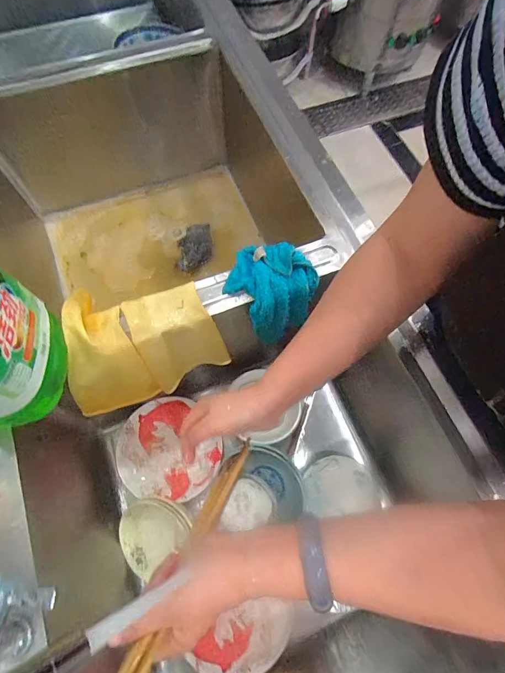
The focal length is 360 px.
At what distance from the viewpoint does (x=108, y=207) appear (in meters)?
0.931

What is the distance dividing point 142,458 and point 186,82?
0.825 m

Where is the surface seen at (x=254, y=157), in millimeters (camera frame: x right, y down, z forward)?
(5, -415, 865)

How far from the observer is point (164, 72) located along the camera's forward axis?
2.605 feet

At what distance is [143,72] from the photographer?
77.8cm

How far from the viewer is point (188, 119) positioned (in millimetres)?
971

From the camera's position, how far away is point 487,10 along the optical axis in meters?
0.210

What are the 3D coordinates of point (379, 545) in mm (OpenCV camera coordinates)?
(100, 166, 271)

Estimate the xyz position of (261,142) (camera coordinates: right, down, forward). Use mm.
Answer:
(21, -435, 837)

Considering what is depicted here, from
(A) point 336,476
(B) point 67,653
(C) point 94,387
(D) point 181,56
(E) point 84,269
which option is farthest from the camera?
(E) point 84,269

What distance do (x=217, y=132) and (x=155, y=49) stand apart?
0.903 feet

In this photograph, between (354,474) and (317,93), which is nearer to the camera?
(354,474)

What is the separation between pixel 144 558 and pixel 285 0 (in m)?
2.058

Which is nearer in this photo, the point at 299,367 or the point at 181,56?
the point at 299,367

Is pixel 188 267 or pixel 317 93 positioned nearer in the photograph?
pixel 188 267

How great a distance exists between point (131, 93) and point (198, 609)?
3.149 ft

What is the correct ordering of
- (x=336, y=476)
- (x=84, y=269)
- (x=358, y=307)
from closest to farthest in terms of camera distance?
(x=358, y=307)
(x=336, y=476)
(x=84, y=269)

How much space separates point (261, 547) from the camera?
0.295 m

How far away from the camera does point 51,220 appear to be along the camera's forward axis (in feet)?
2.938

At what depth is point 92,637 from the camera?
18.4 cm

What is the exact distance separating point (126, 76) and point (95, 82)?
0.210 ft

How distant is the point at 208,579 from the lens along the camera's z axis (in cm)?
27.9

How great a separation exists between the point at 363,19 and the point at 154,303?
206.6 cm
